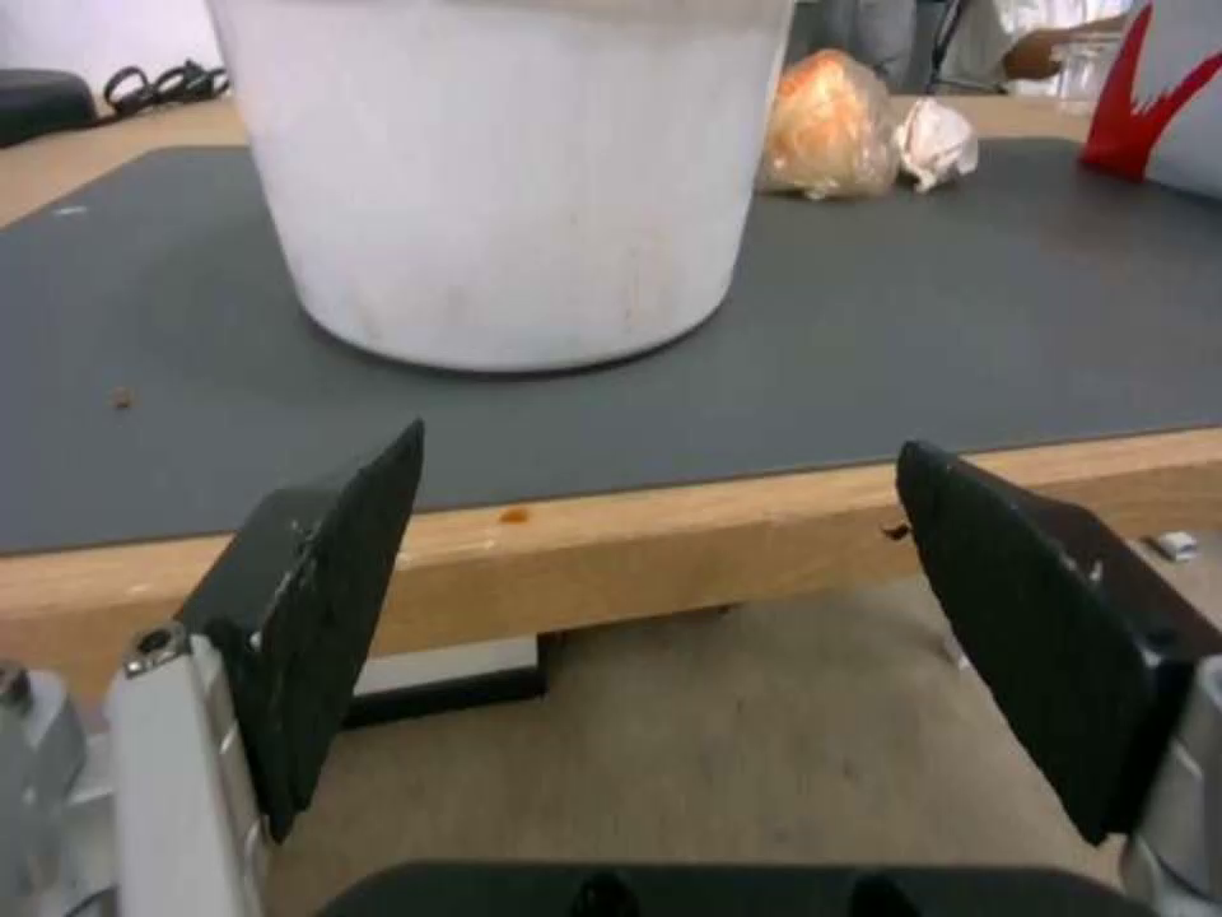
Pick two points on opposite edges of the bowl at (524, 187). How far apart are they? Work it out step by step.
Actual size ~ 17.3 cm
Endpoints: (261, 187), (754, 187)
Size in the image = 754 - 261 = 493 px
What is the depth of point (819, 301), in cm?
26.7
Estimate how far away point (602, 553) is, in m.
0.163
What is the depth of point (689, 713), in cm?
109.5
